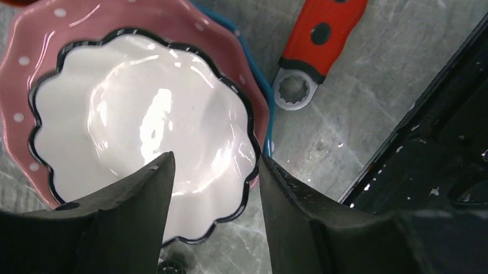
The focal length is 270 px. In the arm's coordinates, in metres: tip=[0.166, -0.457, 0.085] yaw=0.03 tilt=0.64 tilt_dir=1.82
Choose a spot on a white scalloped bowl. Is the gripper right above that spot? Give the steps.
White scalloped bowl: pixel (138, 100)
Where the gripper would land: (224, 145)
Offset right in the image: about -0.056 m
Offset up in the image: about 0.028 m
Image right, in the arm's axes = (cos(yaw), sin(yaw)) = (cos(0.03), sin(0.03)) = (1.000, 0.030)
Image up, in the arm's axes = (-sin(yaw), cos(yaw)) = (-0.030, 1.000)
Move = offset right * image right + offset up * image up = -0.056 * (1.000, 0.030) + 0.028 * (-0.030, 1.000) = (-0.057, 0.026) m
Goal = tip + move = (0.166, -0.457) + (-0.057, 0.026) = (0.109, -0.431) m
Length of the move = sqrt((-0.057)^2 + 0.026^2) = 0.063 m
Lined up (within 0.02 m)? 0.063 >= 0.02, so no
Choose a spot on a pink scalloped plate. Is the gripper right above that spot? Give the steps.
Pink scalloped plate: pixel (93, 7)
Where the gripper would land: (224, 145)
Offset right in the image: about -0.086 m
Offset up in the image: about 0.087 m
Image right, in the arm's axes = (cos(yaw), sin(yaw)) = (cos(0.03), sin(0.03)) = (1.000, 0.030)
Image up, in the arm's axes = (-sin(yaw), cos(yaw)) = (-0.030, 1.000)
Move = offset right * image right + offset up * image up = -0.086 * (1.000, 0.030) + 0.087 * (-0.030, 1.000) = (-0.089, 0.084) m
Goal = tip + move = (0.166, -0.457) + (-0.089, 0.084) = (0.077, -0.373) m
Length of the move = sqrt((-0.089)^2 + 0.084^2) = 0.122 m
Lined up (within 0.02 m)? 0.122 >= 0.02, so no
